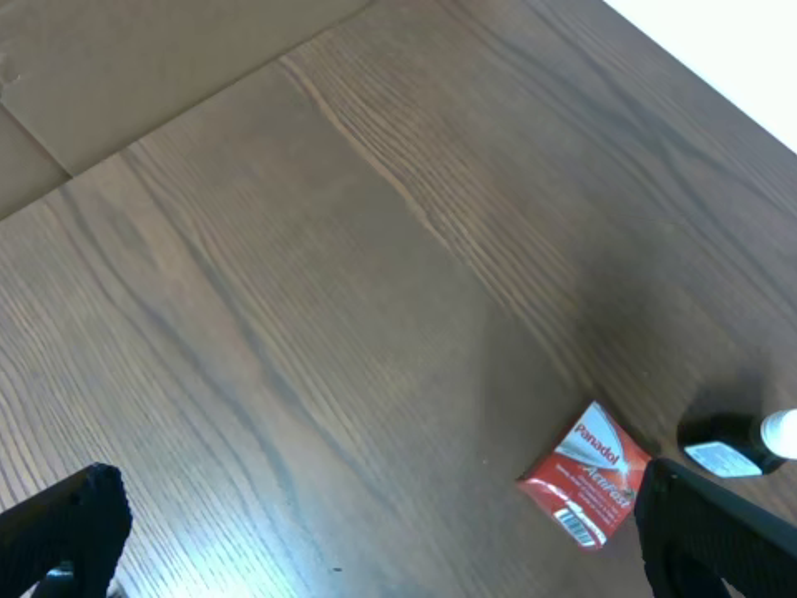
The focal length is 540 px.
**Question:** If this photo were rotated 90 degrees counterclockwise, would the red packet located at <585, 482> be above or below the white cap located at <794, 432>?
**Answer:** below

**Question:** Suppose the white cap located at <794, 432> got nudged directly toward the red packet located at <585, 482>. Would it move to the right or left in the image?
**Answer:** left

